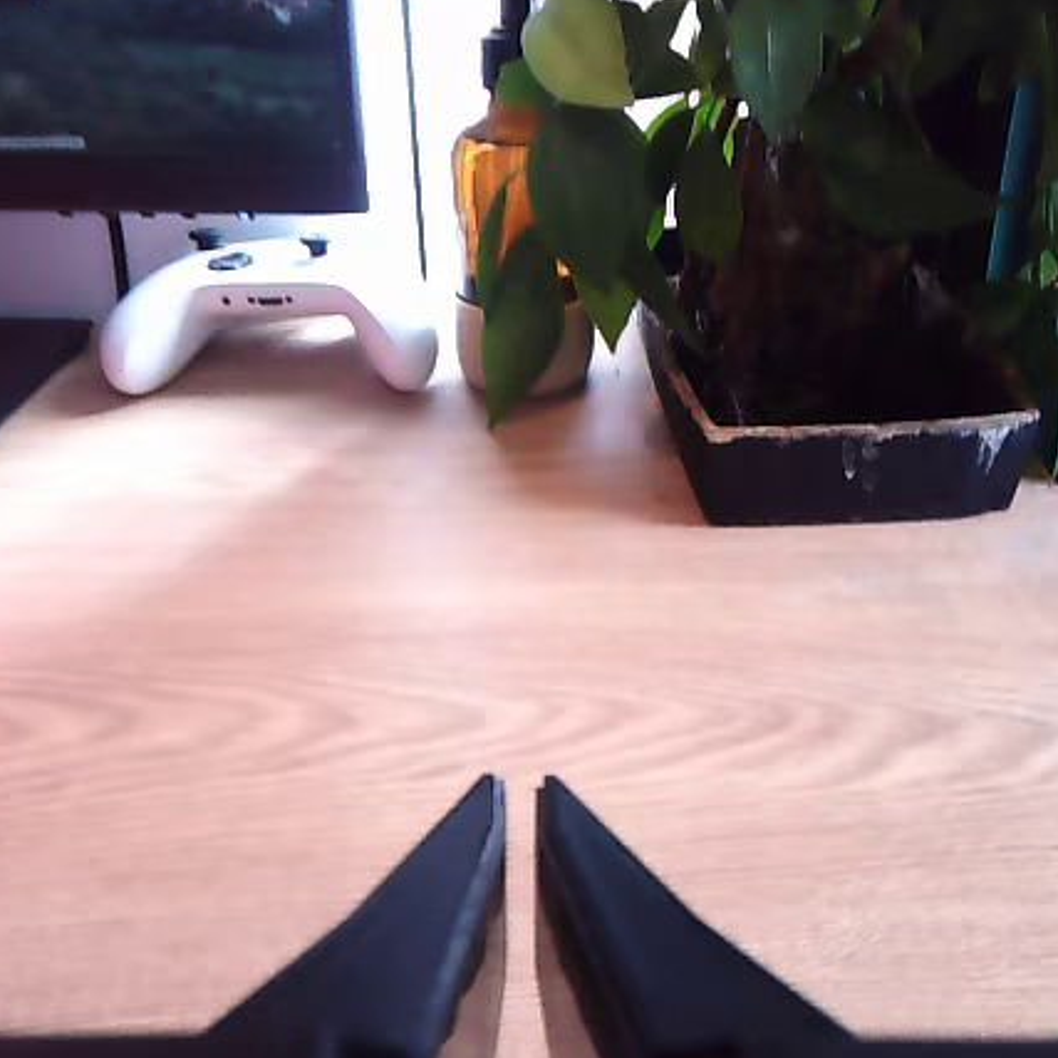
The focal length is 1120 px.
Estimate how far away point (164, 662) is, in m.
0.368
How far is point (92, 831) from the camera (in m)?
0.309
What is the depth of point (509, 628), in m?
0.378
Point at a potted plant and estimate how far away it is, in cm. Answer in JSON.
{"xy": [841, 382], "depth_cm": 47.7}
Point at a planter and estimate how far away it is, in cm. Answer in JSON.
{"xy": [940, 467], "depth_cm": 40.7}
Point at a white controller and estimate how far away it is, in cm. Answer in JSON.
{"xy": [164, 320], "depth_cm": 53.4}
